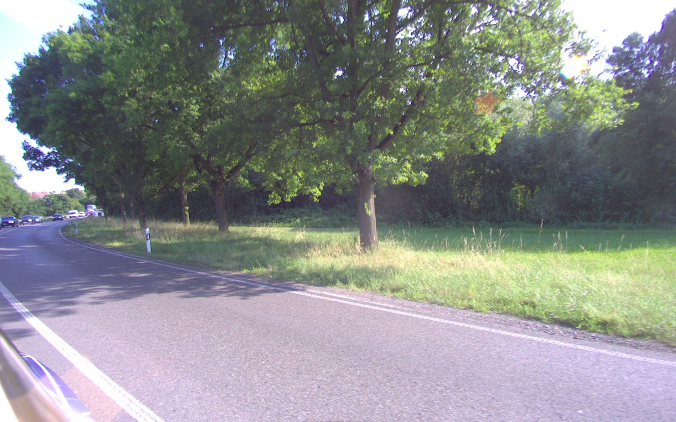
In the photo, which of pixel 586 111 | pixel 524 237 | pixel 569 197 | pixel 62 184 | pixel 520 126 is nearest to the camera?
pixel 520 126

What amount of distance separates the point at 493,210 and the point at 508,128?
2238cm

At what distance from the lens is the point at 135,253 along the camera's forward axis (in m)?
14.7

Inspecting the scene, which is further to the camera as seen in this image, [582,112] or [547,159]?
[547,159]

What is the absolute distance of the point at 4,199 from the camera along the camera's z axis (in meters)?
72.2

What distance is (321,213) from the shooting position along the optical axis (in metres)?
38.0

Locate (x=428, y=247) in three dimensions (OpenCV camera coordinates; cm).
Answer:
(494, 186, 1807)

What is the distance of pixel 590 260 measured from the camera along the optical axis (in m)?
13.4

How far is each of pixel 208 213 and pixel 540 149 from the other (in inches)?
1464

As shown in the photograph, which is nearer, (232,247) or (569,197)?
(232,247)

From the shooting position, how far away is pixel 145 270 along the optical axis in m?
9.74

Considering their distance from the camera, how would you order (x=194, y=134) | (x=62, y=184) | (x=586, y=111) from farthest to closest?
(x=62, y=184) → (x=194, y=134) → (x=586, y=111)

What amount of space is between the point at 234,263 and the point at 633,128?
99.4 ft

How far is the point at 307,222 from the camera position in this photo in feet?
114

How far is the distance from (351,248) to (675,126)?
29.5 meters

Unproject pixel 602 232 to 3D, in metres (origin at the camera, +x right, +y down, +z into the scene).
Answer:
(15.65, 1.29, 20.38)

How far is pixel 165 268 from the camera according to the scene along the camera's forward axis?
10037mm

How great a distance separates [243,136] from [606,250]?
1616 centimetres

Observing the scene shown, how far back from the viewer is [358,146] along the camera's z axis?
31.7ft

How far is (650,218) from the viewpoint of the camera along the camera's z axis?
901 inches

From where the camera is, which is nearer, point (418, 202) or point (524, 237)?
point (524, 237)

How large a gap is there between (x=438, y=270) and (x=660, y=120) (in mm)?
25835

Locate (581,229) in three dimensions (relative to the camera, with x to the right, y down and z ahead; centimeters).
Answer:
(1671, 130, 2360)
